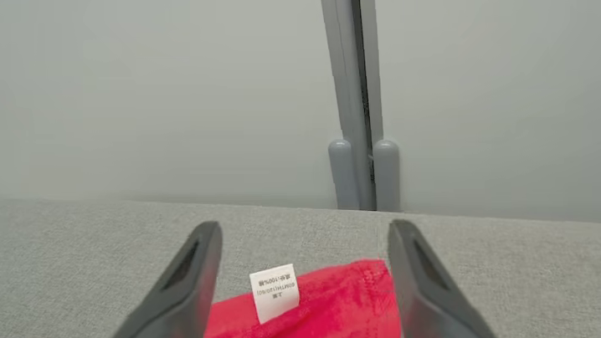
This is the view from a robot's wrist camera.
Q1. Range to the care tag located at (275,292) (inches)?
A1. The distance from the camera to the care tag located at (275,292) is 9.1 inches.

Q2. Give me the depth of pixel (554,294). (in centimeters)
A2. The distance between the lens and pixel (554,294) is 25.1 centimeters.

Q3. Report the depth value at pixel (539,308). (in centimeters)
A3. Pixel (539,308) is at a depth of 24.5 centimeters.

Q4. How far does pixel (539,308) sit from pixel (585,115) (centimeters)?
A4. Taking depth into account, pixel (585,115) and pixel (539,308) are 39.8 centimeters apart.

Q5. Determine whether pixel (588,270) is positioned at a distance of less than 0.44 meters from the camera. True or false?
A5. True.

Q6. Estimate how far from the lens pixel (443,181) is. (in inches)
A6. Along the camera's viewing axis, pixel (443,181) is 25.8 inches out.

